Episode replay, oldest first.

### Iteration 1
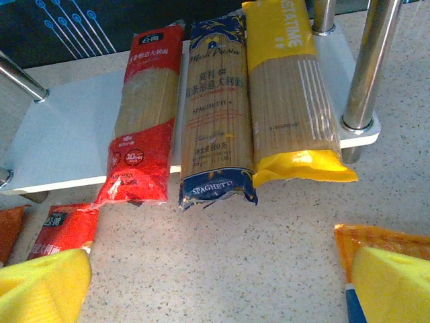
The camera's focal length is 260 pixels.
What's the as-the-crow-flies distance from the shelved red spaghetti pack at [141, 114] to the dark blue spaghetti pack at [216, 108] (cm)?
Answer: approx 9.2 cm
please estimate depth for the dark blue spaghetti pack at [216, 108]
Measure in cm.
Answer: 28.5 cm from the camera.
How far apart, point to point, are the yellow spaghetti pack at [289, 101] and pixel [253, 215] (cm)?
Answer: ~13.7 cm

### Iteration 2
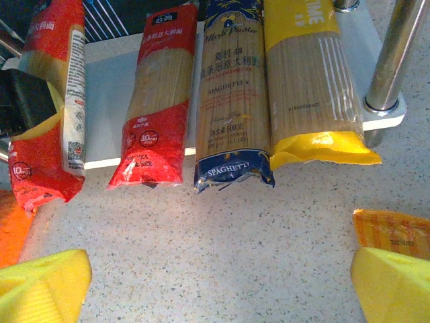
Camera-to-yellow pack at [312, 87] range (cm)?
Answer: The depth is 24.5 cm.

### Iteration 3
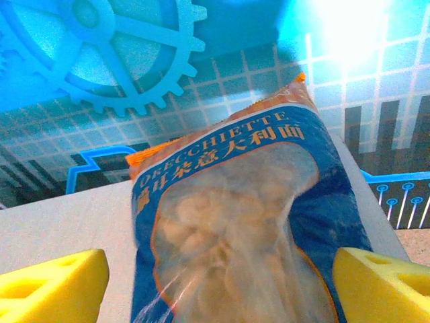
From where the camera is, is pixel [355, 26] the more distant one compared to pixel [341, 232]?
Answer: Yep.

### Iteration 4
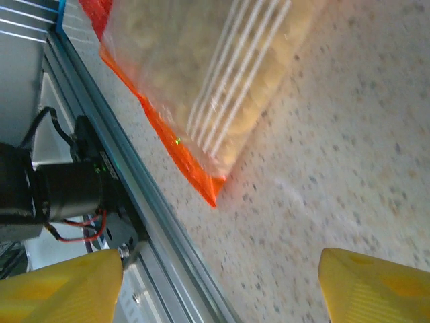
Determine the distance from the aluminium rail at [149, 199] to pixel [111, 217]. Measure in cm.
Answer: Roughly 7.2 cm.
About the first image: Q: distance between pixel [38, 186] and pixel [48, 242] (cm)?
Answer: Around 7.5 cm.
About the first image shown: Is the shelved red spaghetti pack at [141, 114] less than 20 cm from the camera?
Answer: Nope.

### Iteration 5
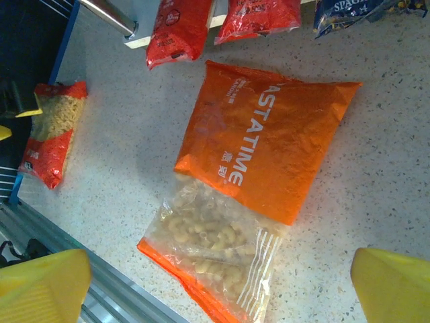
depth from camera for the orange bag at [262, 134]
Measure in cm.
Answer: Depth: 25.7 cm.
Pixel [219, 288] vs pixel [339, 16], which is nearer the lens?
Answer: That's pixel [339, 16].
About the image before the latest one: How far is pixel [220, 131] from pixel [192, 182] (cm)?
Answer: About 5.0 cm.

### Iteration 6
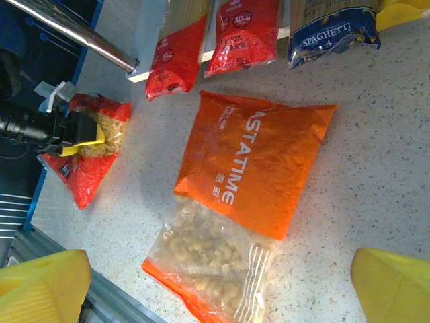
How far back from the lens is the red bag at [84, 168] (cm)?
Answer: That's 48.6 cm.
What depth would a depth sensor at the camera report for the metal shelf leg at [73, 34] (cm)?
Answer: About 35.9 cm.
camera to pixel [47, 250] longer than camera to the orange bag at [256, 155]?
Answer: Yep.
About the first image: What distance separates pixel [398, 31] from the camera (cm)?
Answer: That's 39.2 cm.
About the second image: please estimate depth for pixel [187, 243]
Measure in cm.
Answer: The depth is 31.2 cm.
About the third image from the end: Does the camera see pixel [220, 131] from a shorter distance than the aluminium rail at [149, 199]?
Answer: Yep.
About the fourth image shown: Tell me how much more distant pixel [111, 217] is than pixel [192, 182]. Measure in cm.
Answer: Pixel [111, 217] sits 11.2 cm further back.
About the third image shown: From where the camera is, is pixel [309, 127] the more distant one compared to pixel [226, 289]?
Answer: Yep.
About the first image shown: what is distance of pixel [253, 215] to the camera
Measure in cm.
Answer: Estimated at 31.3 cm.
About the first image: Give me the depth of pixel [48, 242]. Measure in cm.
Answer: Approximately 33.3 cm.
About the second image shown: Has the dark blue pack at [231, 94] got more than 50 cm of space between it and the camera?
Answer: Nope.
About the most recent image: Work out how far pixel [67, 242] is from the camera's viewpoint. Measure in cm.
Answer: 54.6 cm.
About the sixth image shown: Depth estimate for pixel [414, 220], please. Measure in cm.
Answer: Somewhere near 22.8 cm.
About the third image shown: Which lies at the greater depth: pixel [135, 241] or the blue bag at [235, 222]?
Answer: Pixel [135, 241].
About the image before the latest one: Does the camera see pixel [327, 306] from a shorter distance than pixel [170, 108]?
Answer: Yep.
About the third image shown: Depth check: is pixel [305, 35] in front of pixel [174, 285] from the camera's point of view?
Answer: Nope.
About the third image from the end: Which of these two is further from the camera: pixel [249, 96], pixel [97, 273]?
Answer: It's pixel [249, 96].
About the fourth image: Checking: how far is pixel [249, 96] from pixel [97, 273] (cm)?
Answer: About 10.5 cm apart.
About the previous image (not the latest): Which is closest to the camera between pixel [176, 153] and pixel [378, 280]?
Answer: Pixel [378, 280], it seems.
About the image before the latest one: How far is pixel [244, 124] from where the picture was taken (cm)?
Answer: Close to 27.0 cm.
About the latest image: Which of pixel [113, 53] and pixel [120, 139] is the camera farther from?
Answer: Pixel [120, 139] is the more distant one.
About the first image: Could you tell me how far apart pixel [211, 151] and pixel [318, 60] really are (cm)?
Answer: 16.3 cm
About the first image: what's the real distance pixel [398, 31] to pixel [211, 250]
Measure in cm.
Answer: It comes to 41.9 cm.
